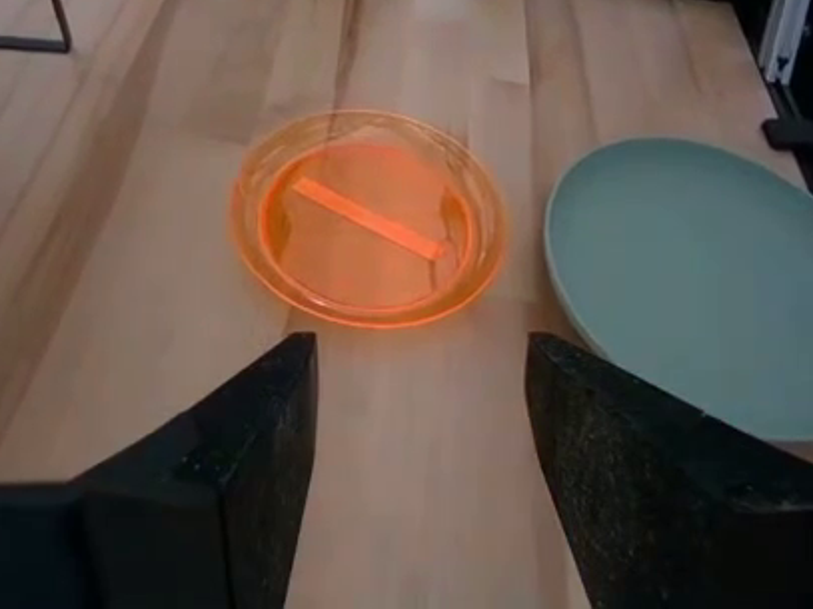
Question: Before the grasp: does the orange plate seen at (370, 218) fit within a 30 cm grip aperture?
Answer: yes

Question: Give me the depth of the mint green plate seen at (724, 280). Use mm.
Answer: I'd estimate 390 mm.

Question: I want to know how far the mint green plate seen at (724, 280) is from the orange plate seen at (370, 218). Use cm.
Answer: My estimate is 21.8 cm.

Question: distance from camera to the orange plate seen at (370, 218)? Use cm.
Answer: Roughly 39.0 cm.

